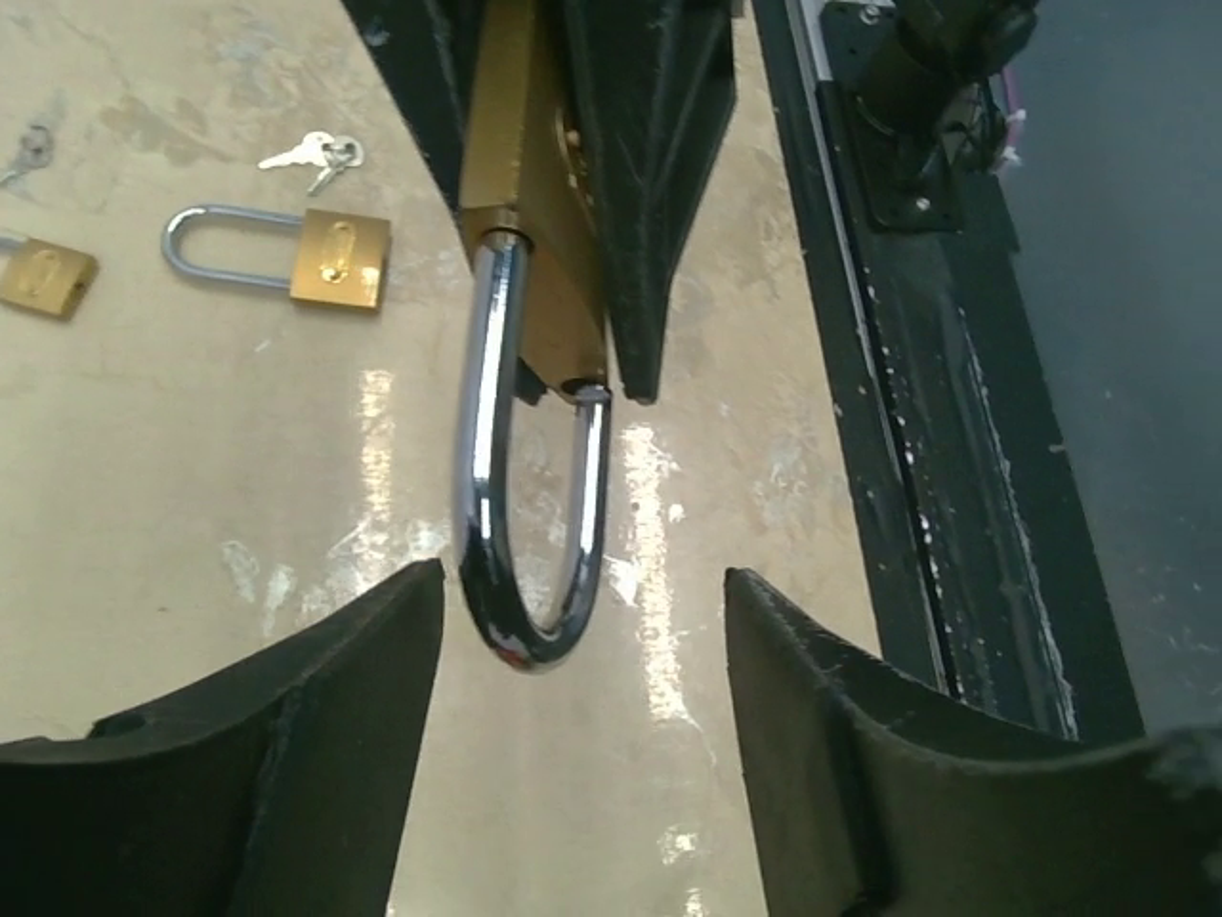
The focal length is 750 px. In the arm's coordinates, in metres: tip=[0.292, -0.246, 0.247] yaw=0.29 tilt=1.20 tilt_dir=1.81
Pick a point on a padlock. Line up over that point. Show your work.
Padlock: pixel (340, 247)
Where the gripper would land: (582, 587)
Gap right in the image ≈ -0.112 m
Gap up in the image ≈ 0.221 m
Image right, in the arm's axes = (cos(yaw), sin(yaw)) = (cos(0.29), sin(0.29)) = (0.958, 0.286)
Image up, in the arm's axes = (-sin(yaw), cos(yaw)) = (-0.286, 0.958)
Move = gap right * image right + gap up * image up = -0.112 * (0.958, 0.286) + 0.221 * (-0.286, 0.958) = (-0.171, 0.180) m
Target = tip + move = (0.292, -0.246) + (-0.171, 0.180) = (0.121, -0.066) m
Distance to move = sqrt((-0.171)^2 + 0.180^2) = 0.248 m
Lined up to begin with (within 0.02 m)? 0.248 >= 0.02, so no
